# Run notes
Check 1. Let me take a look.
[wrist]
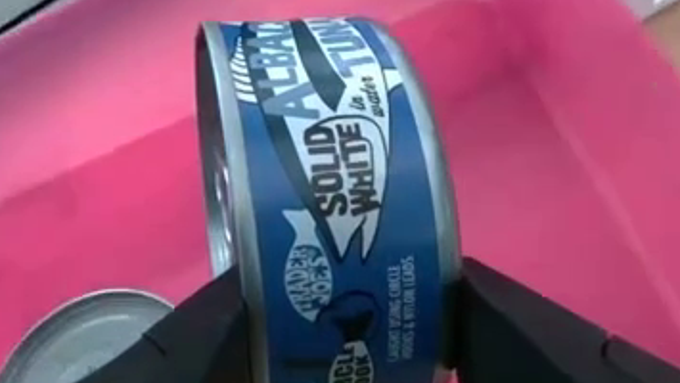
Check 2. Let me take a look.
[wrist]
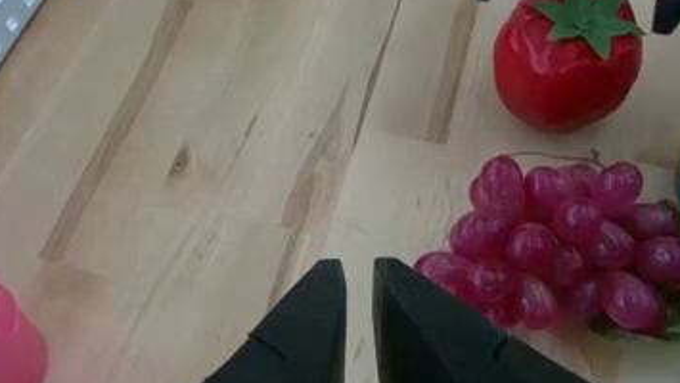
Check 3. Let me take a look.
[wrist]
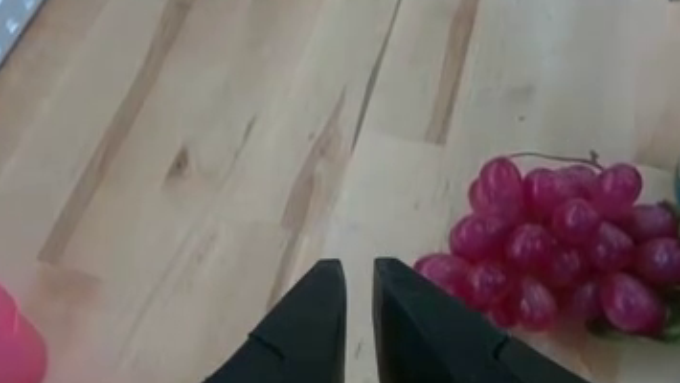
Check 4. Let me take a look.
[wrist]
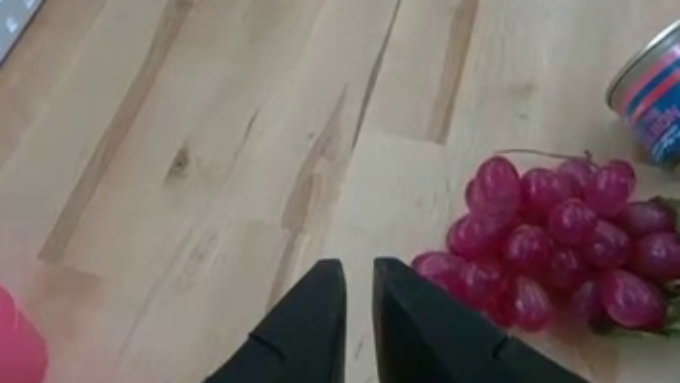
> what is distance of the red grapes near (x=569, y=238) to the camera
239 mm
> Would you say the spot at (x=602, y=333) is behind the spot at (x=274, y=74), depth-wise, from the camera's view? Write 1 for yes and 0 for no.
0
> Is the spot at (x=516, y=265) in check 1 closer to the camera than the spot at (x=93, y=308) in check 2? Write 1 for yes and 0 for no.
1
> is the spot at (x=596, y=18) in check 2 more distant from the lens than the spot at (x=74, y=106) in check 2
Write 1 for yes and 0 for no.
0
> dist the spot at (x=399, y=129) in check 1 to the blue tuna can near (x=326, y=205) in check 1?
17 mm
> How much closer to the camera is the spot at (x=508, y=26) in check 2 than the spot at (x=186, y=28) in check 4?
69 mm
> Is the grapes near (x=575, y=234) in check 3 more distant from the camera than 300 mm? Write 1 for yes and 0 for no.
0
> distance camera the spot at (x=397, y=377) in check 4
90 mm
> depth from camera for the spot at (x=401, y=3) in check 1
241 mm
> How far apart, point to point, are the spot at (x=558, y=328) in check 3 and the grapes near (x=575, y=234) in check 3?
50 mm
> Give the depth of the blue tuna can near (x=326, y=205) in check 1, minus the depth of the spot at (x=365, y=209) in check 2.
-210 mm
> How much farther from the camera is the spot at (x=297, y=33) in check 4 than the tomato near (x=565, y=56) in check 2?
85 mm
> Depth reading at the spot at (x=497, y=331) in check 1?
87 mm
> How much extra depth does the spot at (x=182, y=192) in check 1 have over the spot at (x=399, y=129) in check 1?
142 mm
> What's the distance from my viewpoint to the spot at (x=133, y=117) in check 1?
251 mm
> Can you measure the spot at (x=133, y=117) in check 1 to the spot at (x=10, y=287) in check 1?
85 mm
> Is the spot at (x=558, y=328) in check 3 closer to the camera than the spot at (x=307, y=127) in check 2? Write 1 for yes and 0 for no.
1
